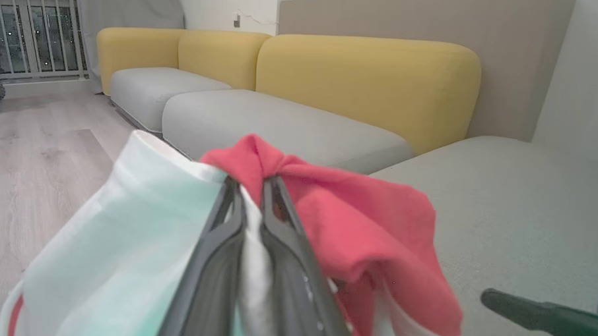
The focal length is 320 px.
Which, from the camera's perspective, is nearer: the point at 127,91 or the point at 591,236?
the point at 591,236

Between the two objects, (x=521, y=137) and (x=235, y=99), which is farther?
(x=235, y=99)

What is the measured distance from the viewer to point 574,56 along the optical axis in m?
1.247

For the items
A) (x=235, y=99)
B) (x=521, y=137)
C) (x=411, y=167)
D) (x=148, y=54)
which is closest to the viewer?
(x=411, y=167)

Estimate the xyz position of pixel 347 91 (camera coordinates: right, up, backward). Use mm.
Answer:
(214, 345, -1448)

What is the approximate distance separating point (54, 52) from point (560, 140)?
3995 mm

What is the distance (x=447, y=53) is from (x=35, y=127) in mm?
2437

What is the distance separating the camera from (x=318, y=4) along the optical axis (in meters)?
1.850

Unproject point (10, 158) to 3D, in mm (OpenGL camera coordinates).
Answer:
(-1516, 42, -1512)

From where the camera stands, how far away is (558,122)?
133.3 cm

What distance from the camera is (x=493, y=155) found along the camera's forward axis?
1.003 m

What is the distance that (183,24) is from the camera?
3.173m

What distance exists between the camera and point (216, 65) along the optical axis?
2.215 m

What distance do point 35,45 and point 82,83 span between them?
22.31 inches

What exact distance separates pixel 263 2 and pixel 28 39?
244.7cm

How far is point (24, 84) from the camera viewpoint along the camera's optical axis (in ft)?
8.850

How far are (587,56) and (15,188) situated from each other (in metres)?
2.340

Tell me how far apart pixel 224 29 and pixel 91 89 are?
160.2 cm

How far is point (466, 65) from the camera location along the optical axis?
1194 millimetres

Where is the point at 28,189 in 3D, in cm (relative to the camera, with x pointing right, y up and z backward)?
(-116.6, -9.9, -126.6)

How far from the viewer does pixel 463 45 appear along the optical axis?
1.313 meters

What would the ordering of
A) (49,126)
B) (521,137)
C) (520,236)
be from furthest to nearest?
(49,126)
(521,137)
(520,236)

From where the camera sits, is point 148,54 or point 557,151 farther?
point 148,54
